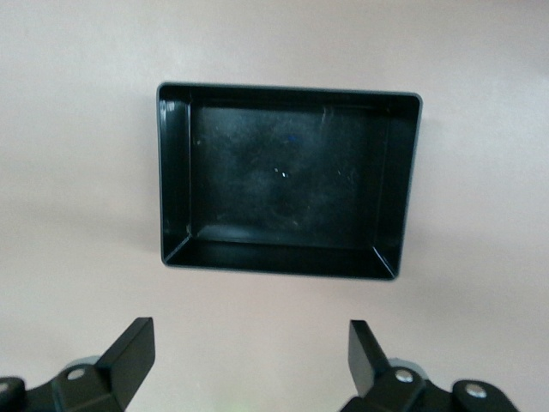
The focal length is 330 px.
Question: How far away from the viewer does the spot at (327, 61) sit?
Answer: 18.9 inches

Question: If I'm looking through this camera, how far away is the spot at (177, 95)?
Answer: 17.7 inches

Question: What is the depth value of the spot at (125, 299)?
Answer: 22.6 inches

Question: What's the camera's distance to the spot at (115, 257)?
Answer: 22.1 inches

